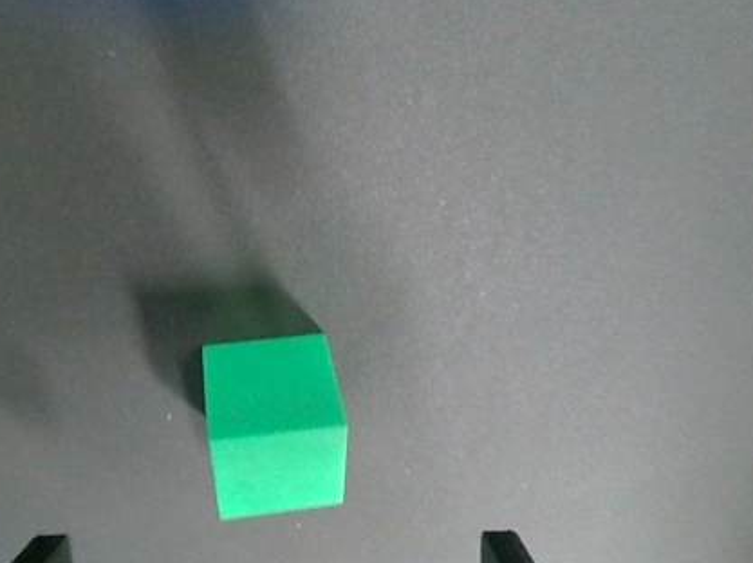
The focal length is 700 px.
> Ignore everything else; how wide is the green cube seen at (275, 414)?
I'd say 34 mm.
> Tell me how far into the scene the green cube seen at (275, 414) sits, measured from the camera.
Maybe 178 mm.
